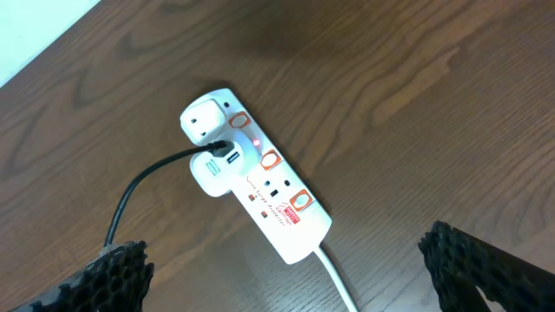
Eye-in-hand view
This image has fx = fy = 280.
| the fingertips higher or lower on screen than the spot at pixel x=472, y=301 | Higher |
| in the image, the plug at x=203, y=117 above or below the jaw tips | Above |
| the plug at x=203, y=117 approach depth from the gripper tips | 22.3 centimetres |
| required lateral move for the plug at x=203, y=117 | Left |
